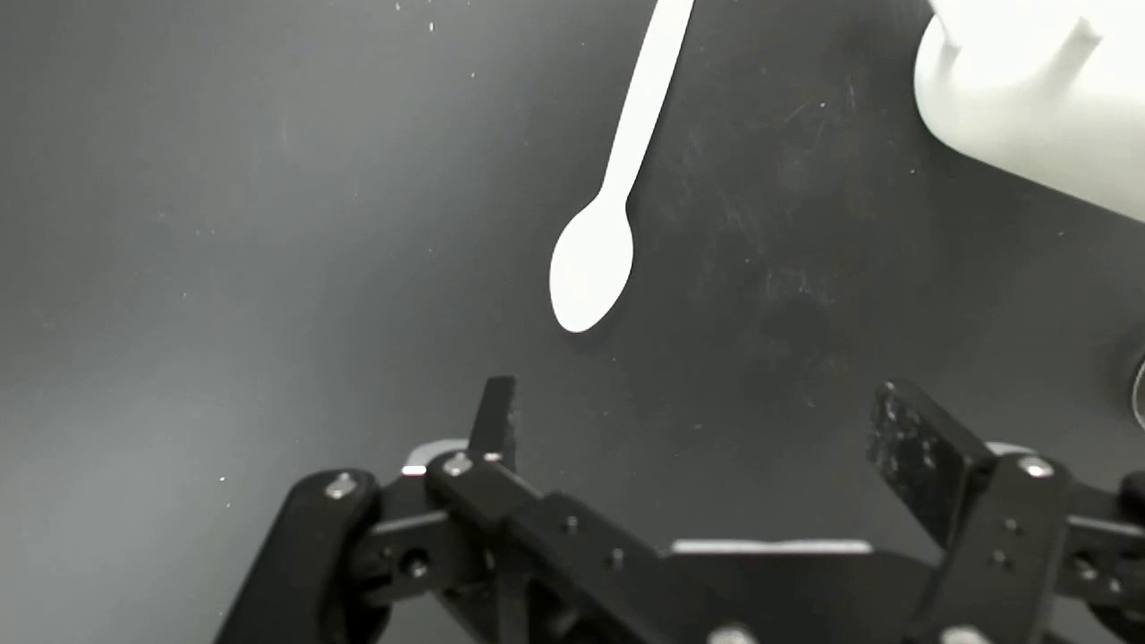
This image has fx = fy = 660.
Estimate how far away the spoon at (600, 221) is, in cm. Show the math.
Real size ≈ 11.5 cm
Endpoints: (575, 332), (642, 45)
Apparent size = √((642 - 575)² + (332 - 45)²) = 295 px
Depth = focal length × real size / apparent size = 660 × 11.5 / 295 = 25.7 cm
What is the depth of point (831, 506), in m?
0.33
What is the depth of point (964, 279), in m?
0.29
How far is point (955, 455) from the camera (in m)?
0.13
